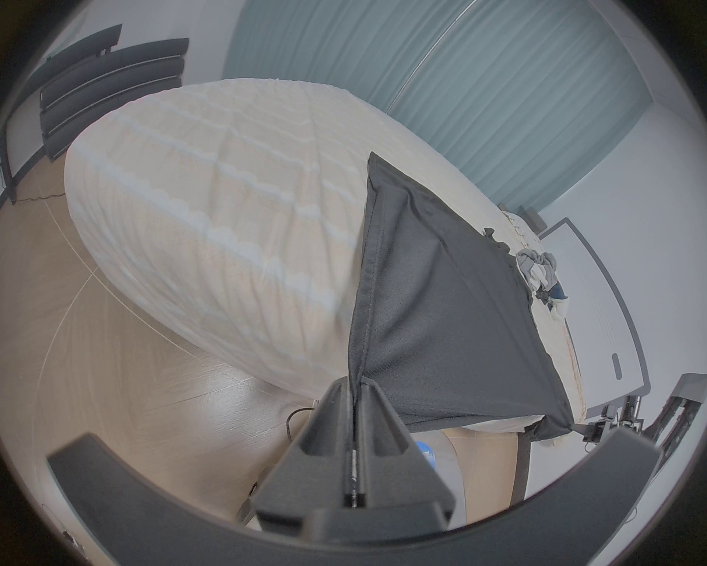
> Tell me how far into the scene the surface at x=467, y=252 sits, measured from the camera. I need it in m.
0.334 metres
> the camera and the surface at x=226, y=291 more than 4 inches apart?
yes
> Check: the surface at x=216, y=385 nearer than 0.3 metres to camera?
no
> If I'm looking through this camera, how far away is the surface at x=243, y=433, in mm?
360 millimetres
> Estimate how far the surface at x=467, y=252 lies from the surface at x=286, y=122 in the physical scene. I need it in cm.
42.6 centimetres
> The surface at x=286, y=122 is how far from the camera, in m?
0.283 metres
